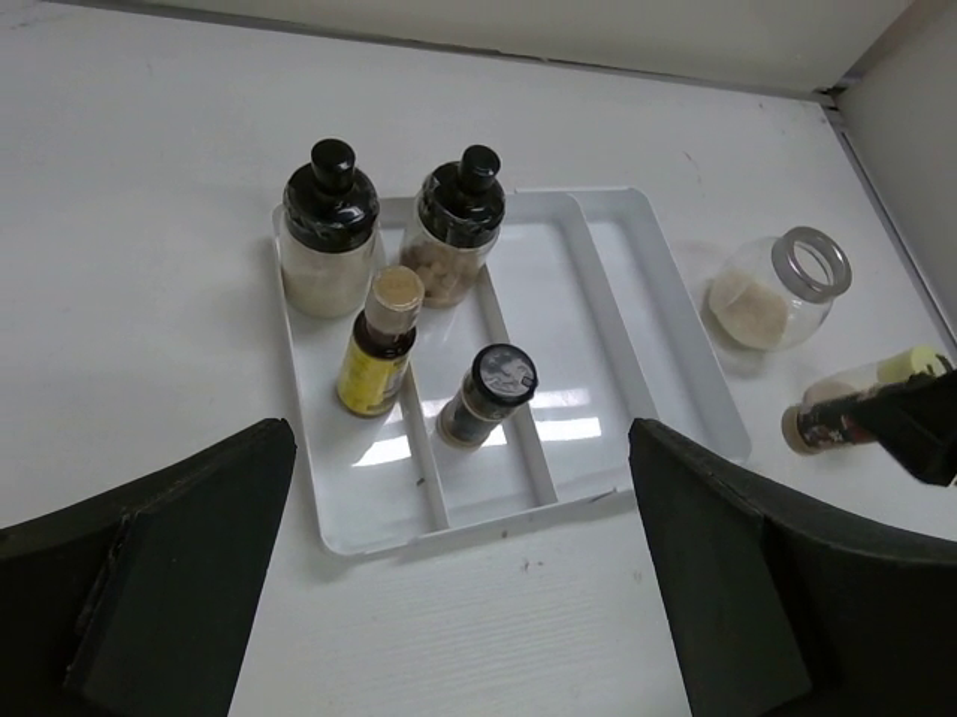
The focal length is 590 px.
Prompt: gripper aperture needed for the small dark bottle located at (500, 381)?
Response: Approximately 3.7 centimetres

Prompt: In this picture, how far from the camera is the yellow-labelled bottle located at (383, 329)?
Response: Approximately 31.1 centimetres

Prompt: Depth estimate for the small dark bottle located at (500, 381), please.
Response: Approximately 34.5 centimetres

